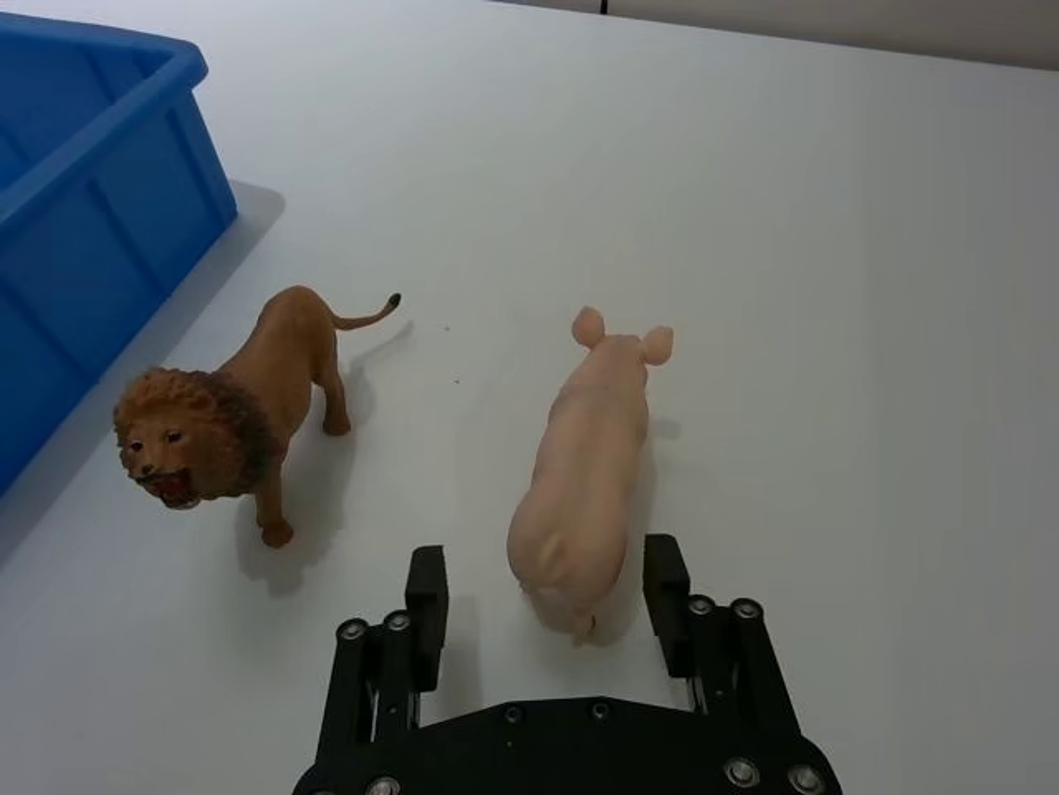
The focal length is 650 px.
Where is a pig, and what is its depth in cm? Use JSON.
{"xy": [586, 472], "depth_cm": 17.1}
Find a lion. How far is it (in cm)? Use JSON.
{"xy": [234, 416], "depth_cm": 16.0}
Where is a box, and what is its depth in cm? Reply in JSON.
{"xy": [81, 201], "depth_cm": 21.5}
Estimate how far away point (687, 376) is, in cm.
24.5
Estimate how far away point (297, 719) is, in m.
0.173
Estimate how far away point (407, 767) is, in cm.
10.2
